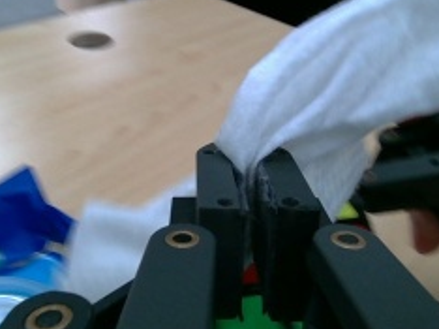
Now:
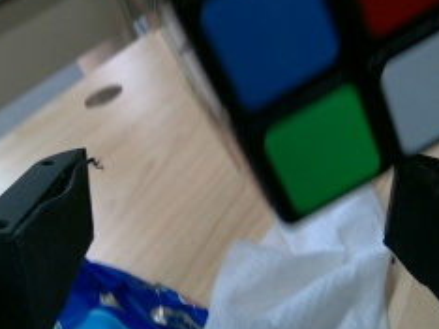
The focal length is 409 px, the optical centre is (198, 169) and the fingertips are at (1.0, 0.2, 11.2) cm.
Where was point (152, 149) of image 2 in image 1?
[129, 115]
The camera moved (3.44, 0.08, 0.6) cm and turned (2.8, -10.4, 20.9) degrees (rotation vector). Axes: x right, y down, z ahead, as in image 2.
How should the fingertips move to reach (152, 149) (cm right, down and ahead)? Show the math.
In image 1: (129, 115)
Lens distortion: small
Corrected for the turn = (129, 115) rotated by (-2.8, 10.4, -20.9) degrees = (192, 150)
Parallax in x = 192 - 152 = 40 px
Pixels from centre = 192 - 198 = -6 px
Depth = (focal length × move right - pixels from centre × move ahead) / parallax = (409 × 3.44 - (-6) × 0.6) / 40 = (1406.96 - (-3.6)) / 40 = 1410.56 / 40 = 35.3 cm
Right of the camera = (x - centre x) × depth / focal length = (152 - 198) × 35.3 / 409 = -4.0 cm
Down from the camera = (y - centre y) × depth / focal length = (149 - 169) × 35.3 / 409 = -1.7 cm
Offset = (right, down, depth) - fingertips = (-4.0, -1.7, 35.3) - (1.0, 0.2, 11.2) = (-5.0, -1.9, 24.1) cm
Would closing now pinch that exact spot? no
